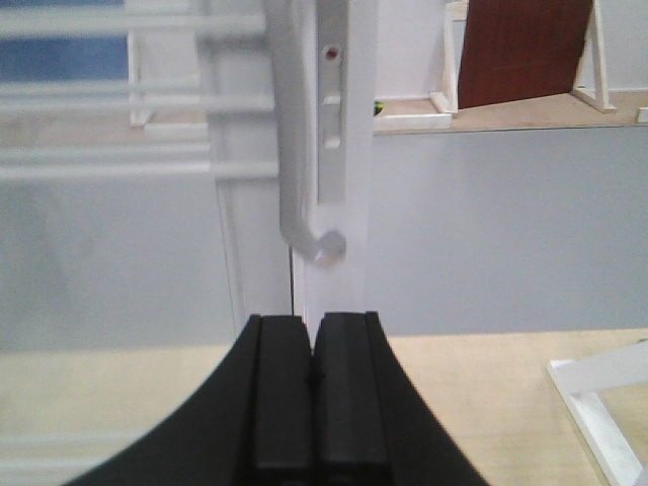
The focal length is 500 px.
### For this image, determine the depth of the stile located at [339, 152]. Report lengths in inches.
17.2 in.

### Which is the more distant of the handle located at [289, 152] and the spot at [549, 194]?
The spot at [549, 194].

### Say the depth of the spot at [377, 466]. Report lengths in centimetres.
7.1 cm.

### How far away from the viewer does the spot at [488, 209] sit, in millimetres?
2023 mm.

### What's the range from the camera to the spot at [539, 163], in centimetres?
237.2 cm.

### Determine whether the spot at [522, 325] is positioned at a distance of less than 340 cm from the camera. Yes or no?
Yes.

